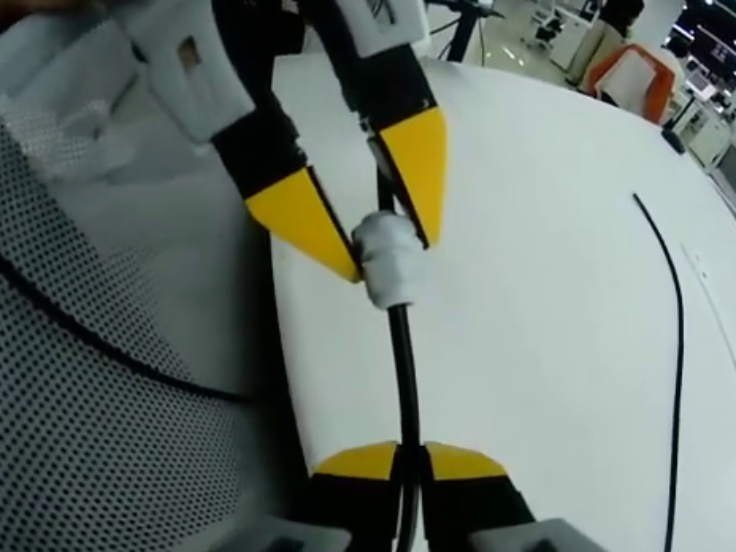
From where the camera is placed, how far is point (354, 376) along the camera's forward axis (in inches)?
8.07

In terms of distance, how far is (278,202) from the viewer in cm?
9.8

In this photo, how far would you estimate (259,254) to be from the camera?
253 millimetres

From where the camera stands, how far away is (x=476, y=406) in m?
0.202

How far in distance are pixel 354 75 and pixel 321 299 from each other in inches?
6.55

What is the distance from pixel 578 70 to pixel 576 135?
140.79 inches

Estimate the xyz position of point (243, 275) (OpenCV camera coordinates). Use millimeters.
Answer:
(-93, -2, 238)

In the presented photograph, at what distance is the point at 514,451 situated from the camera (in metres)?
0.187

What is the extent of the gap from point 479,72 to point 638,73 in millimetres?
2455

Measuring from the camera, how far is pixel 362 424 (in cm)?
18.9

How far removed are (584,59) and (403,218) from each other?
4.092 m

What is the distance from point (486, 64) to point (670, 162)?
2479 millimetres

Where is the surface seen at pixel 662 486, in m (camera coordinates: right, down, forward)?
(0.257, 0.188, 0.166)

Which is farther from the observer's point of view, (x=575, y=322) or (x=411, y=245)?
(x=575, y=322)

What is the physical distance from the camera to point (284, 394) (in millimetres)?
201

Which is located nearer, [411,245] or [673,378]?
[411,245]

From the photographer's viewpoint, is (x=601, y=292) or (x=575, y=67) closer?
(x=601, y=292)

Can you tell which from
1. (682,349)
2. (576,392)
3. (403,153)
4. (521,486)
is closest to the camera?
(403,153)

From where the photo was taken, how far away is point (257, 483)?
0.163m

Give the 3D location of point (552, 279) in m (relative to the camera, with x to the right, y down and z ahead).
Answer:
(0.164, 0.002, 0.268)

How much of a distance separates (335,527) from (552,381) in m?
0.216

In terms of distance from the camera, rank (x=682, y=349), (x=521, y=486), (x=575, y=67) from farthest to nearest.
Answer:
(x=575, y=67), (x=682, y=349), (x=521, y=486)

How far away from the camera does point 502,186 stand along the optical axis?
0.326 m
